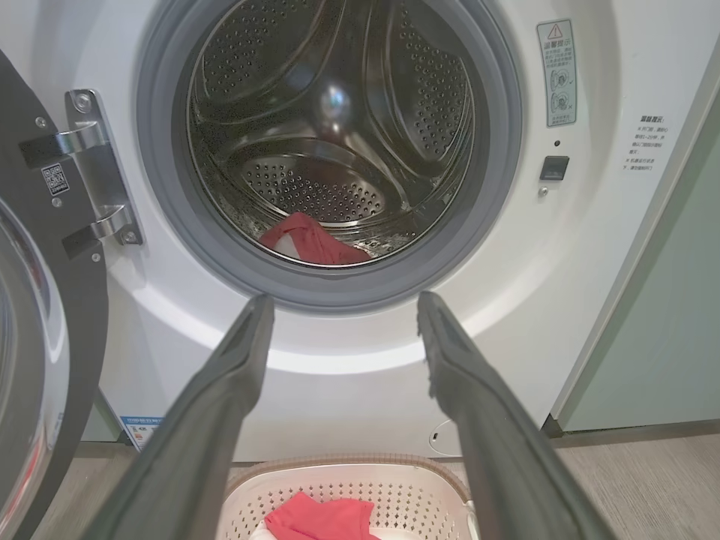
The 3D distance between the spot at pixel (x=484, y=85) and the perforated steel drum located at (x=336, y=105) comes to 407 millimetres.
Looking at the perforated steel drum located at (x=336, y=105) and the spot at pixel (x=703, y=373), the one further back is the perforated steel drum located at (x=336, y=105).
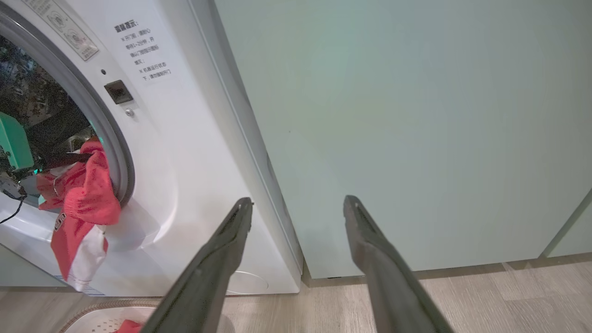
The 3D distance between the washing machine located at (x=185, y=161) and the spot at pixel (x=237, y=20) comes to 161 millimetres.
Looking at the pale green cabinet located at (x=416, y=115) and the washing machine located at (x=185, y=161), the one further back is the washing machine.
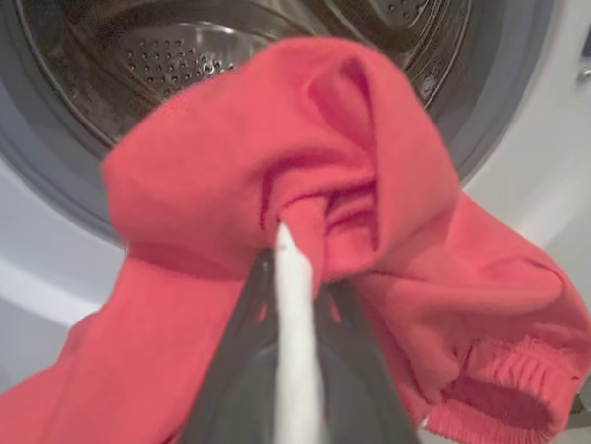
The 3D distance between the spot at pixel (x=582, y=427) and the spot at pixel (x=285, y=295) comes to 674 millimetres.
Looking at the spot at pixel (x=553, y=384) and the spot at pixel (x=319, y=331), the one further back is the spot at pixel (x=553, y=384).
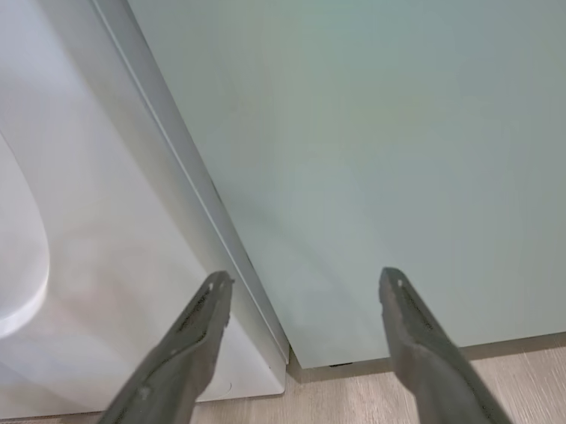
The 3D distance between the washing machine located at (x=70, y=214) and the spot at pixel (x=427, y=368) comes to 261 millimetres.
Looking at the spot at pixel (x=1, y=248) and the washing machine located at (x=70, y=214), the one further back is the spot at pixel (x=1, y=248).
